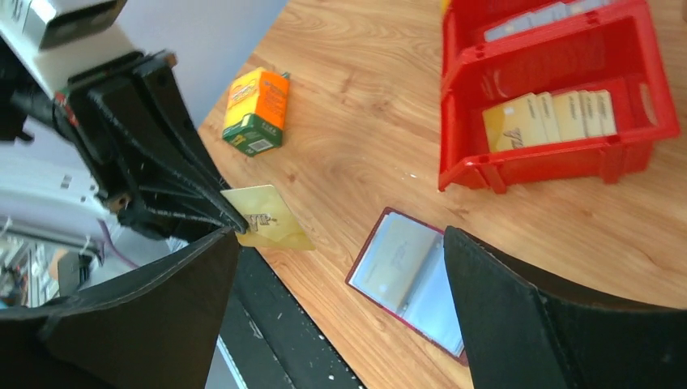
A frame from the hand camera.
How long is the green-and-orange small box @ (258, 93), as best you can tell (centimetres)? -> 14.5 centimetres
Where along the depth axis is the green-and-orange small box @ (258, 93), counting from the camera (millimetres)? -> 550 millimetres
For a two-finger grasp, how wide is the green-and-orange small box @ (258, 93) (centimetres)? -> 9.4 centimetres
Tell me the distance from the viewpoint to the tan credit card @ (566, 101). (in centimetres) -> 33.8 centimetres
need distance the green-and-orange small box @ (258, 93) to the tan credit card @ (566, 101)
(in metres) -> 0.416 metres
